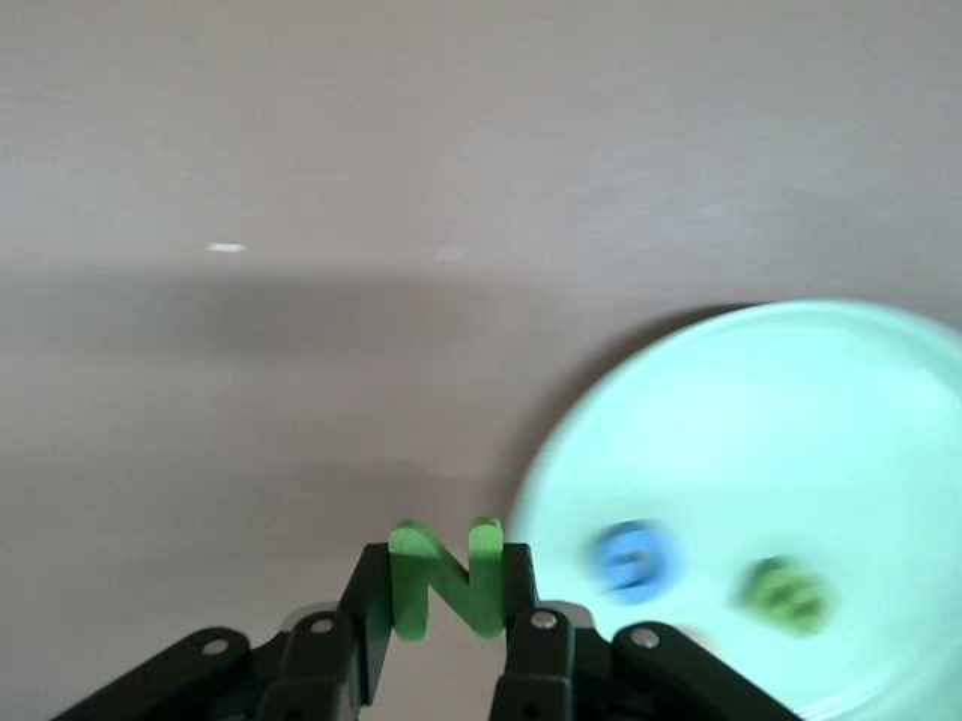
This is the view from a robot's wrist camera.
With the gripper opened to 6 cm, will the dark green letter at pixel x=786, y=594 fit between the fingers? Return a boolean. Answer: true
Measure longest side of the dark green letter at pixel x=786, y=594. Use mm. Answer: 34 mm
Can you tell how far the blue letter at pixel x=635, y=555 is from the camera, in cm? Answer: 22.5 cm
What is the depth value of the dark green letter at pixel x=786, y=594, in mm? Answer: 227 mm
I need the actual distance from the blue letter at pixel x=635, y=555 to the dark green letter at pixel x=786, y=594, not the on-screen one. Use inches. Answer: 2.5 in
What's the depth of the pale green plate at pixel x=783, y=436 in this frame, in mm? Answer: 221 mm
